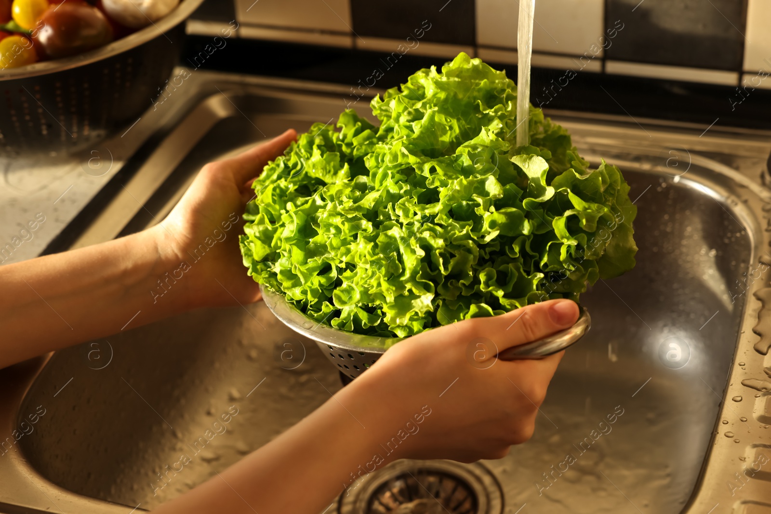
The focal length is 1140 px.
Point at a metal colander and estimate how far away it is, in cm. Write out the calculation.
Position in the image: (373, 347)
Endpoints: (276, 317), (574, 342)
Size in pixels = sqrt((574 - 276)^2 + (342 - 317)^2) = 299 px
Actual size ≈ 19.8 cm
Depth = focal length * actual size / size in pixels = 1140 * 19.8 / 299 = 75.5 cm
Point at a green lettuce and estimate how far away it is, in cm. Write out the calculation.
Position in the image: (434, 210)
Endpoints: (246, 226), (628, 189)
Size in pixels = sqrt((628 - 246)^2 + (226 - 189)^2) = 384 px
Actual size ≈ 25.5 cm
Depth = focal length * actual size / size in pixels = 1140 * 25.5 / 384 = 75.7 cm
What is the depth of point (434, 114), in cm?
77.0
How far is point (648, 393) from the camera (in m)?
0.932
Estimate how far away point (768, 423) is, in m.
0.756
